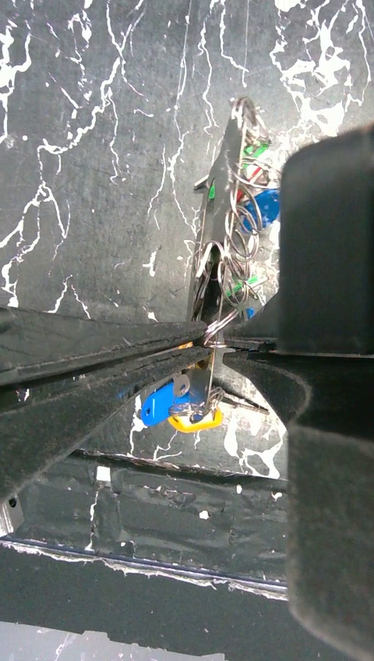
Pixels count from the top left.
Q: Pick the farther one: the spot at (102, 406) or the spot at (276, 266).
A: The spot at (276, 266)
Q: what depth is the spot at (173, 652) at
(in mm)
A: 228 mm
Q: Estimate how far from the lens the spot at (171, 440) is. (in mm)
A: 227 mm
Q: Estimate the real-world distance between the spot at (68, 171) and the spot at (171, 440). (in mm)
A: 195 mm
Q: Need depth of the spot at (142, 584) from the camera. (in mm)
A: 228 mm
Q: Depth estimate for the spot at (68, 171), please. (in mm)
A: 229 mm
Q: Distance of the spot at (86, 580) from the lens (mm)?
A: 231 mm
